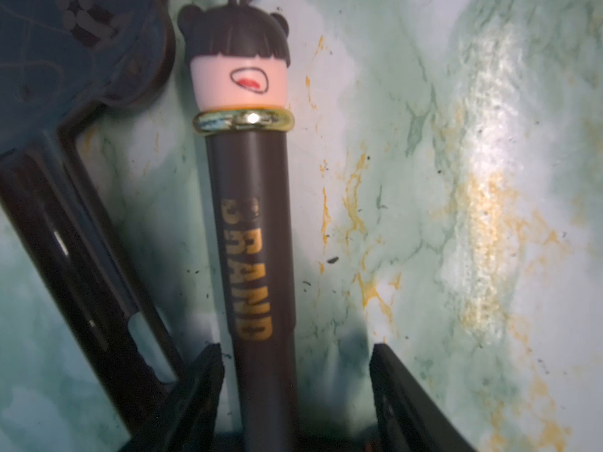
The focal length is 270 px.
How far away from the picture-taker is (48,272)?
0.09 meters

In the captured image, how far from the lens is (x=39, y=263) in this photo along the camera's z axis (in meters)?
0.09

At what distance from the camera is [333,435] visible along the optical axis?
116 mm

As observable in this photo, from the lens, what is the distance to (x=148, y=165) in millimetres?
99

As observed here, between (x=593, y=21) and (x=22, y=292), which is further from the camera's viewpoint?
(x=22, y=292)

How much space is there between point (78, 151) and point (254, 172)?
7.6 cm

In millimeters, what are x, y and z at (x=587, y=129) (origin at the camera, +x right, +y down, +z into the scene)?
(91, -29, 87)

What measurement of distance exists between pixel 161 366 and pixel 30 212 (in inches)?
2.83

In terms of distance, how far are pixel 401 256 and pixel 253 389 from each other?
65 mm

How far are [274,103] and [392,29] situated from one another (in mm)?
48

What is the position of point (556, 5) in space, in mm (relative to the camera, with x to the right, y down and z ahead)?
(79, -64, 80)

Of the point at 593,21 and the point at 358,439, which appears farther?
the point at 358,439

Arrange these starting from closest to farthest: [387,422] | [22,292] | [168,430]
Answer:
[168,430] → [387,422] → [22,292]

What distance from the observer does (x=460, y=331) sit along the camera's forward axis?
10.4cm

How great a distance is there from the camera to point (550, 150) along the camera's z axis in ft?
0.29

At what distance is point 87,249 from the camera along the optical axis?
0.318 feet

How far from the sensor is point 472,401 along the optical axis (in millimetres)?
109

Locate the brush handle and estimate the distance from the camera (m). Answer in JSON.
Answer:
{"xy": [254, 228], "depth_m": 0.080}
